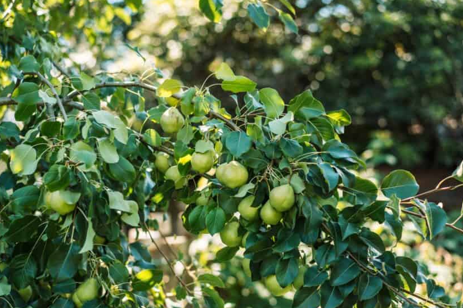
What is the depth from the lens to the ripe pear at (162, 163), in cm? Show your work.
Opposite edges: (162, 151), (162, 172)
Actual size across the line of sight ≈ 4.5 cm
Size in the image = 172 - 151 = 21 px
Focal length ≈ 540 px
Depth = focal length * actual size / size in the image = 540 * 4.5 / 21 = 115.7 cm
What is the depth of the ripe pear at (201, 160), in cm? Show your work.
Opposite edges: (190, 162), (214, 162)
Actual size across the line of sight ≈ 4.5 cm
Size in the image = 214 - 190 = 24 px
Depth = focal length * actual size / size in the image = 540 * 4.5 / 24 = 101.2 cm
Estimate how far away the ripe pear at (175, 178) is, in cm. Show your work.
Opposite edges: (168, 167), (181, 187)
Actual size across the line of sight ≈ 4.9 cm
Size in the image = sqrt((181 - 168)^2 + (187 - 167)^2) = 24 px
Depth = focal length * actual size / size in the image = 540 * 4.9 / 24 = 110.2 cm
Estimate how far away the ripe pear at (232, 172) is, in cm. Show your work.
Opposite edges: (215, 174), (248, 174)
Actual size across the line of sight ≈ 6.0 cm
Size in the image = 248 - 215 = 33 px
Depth = focal length * actual size / size in the image = 540 * 6.0 / 33 = 98.2 cm
